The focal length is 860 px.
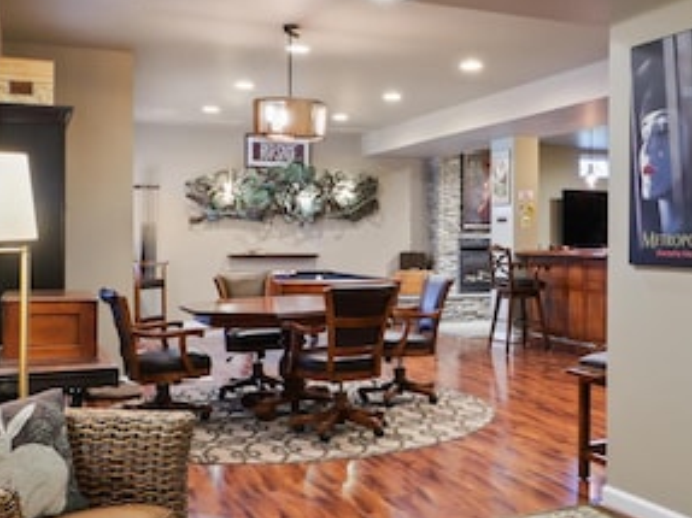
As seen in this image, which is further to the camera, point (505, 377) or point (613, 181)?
point (505, 377)

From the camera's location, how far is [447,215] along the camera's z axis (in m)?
12.3

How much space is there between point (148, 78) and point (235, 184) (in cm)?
361

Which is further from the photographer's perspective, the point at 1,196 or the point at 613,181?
the point at 613,181

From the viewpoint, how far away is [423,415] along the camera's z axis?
5.77 meters

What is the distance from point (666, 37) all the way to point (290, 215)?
29.8 ft

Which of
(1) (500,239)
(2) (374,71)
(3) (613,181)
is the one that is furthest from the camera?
(1) (500,239)

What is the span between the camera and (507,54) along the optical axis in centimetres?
682

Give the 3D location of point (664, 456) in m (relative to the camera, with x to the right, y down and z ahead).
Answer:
(1.29, 0.80, 3.32)

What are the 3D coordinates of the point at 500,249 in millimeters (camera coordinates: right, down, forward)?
(1771, -111, 9576)

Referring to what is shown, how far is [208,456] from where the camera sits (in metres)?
4.89

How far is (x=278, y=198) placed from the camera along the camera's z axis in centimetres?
1198

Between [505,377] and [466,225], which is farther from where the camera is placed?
[466,225]

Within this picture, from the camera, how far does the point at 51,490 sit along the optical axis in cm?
234

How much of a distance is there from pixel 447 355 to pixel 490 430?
3.38 meters

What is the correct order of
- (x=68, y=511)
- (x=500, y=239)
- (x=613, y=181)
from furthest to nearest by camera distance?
1. (x=500, y=239)
2. (x=613, y=181)
3. (x=68, y=511)

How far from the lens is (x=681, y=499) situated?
10.6ft

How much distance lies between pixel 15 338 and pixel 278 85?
4.77 metres

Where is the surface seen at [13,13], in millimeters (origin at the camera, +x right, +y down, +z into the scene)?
(-2121, -1603, 5983)

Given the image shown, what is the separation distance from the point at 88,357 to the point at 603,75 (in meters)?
4.72

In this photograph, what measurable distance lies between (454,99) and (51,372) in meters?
6.14

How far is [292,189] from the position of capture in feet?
39.3

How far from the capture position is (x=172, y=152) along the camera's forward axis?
11.8m
